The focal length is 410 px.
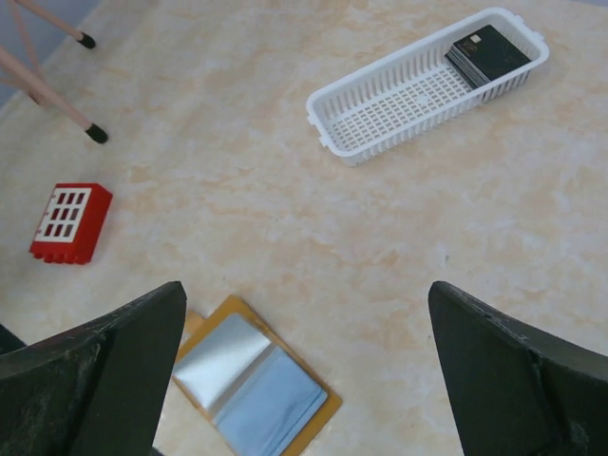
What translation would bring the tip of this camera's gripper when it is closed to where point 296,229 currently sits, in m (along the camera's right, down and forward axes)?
(-0.009, -0.020, 0.321)

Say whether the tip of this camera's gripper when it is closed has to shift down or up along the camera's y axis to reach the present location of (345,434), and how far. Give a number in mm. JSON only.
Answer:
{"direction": "down", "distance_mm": 167}

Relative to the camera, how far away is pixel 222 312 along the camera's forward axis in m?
0.439

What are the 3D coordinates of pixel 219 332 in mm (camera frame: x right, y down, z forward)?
(-82, 103, 403)

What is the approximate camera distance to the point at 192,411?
0.411m

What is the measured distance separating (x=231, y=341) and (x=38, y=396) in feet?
1.145

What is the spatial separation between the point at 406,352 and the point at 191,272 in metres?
0.253

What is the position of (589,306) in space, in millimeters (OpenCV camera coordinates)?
(266, 73, 370)

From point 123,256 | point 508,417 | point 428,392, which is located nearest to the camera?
point 508,417

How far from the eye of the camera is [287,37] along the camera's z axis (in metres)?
0.604

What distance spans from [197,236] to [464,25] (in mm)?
415

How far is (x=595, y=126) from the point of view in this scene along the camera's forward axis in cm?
44.2

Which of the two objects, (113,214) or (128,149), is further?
(128,149)

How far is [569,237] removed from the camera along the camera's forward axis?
0.399 meters

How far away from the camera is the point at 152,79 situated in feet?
2.065

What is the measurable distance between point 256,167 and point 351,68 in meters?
0.189

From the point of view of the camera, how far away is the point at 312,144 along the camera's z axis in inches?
20.23

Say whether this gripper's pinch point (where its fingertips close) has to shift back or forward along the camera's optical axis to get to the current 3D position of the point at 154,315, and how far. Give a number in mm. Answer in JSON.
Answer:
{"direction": "back", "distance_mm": 35}

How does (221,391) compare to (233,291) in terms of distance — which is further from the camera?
(233,291)

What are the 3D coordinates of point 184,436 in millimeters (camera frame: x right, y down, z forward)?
(-117, 204, 403)

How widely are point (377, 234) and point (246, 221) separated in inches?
6.09

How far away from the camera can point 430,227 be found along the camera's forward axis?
0.436 meters

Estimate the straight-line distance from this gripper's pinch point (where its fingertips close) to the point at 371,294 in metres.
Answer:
0.284

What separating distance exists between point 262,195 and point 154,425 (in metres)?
0.397

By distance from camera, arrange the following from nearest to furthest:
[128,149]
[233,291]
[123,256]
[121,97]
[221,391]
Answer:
[221,391] → [233,291] → [123,256] → [128,149] → [121,97]

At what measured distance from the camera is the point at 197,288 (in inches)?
18.37

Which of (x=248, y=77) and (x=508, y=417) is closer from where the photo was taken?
(x=508, y=417)
